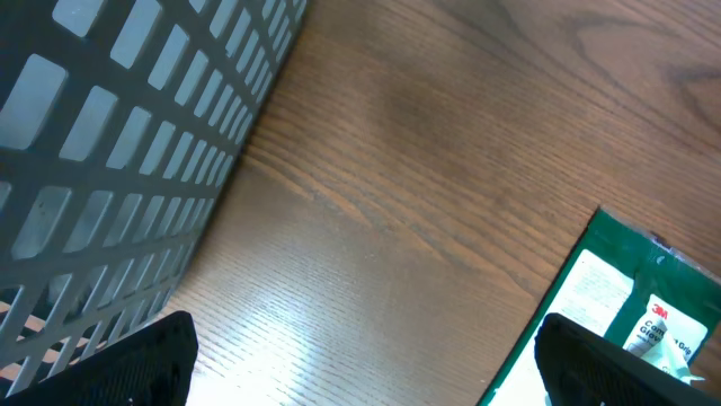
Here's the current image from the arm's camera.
To line up with the green package, the gripper must shift right.
Relative to the camera, the green package sits at a depth of thirty-two centimetres.
